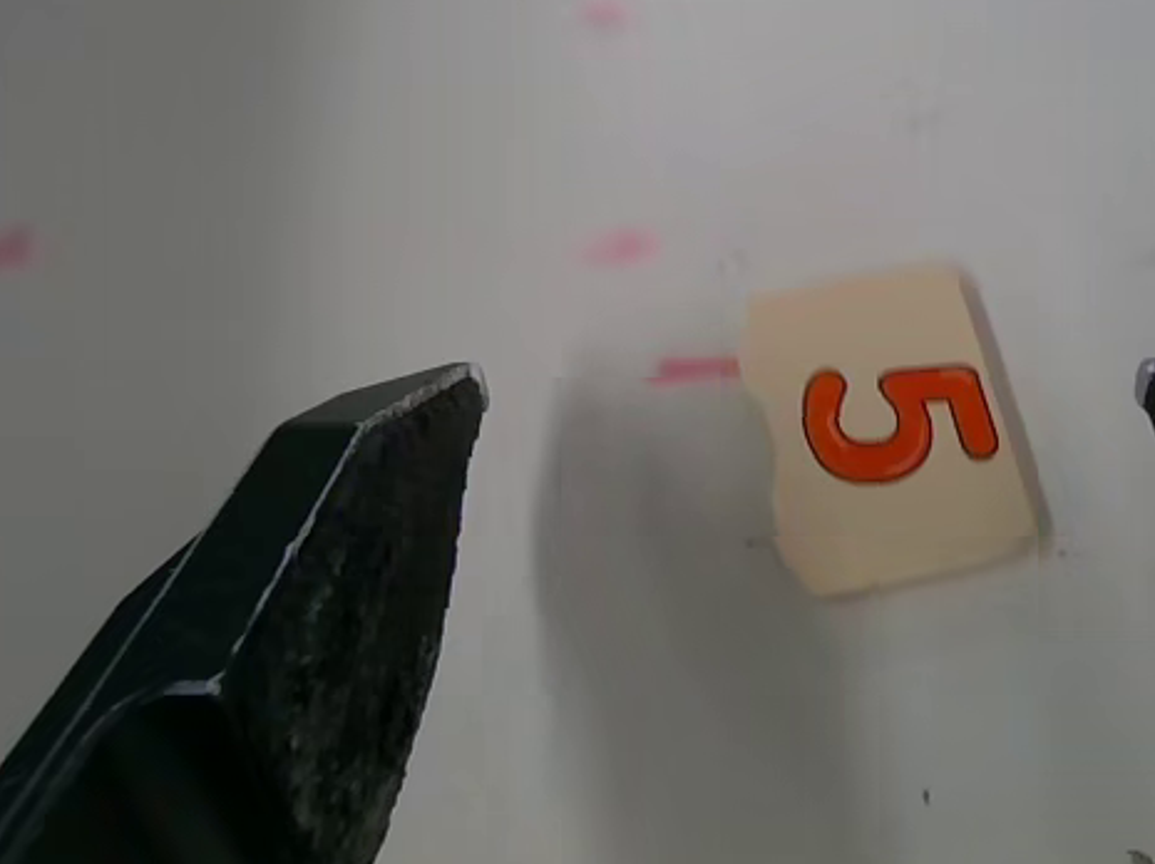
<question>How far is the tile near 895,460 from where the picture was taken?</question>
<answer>111 millimetres from the camera.</answer>
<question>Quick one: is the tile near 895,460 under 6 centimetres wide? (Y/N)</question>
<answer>Y</answer>
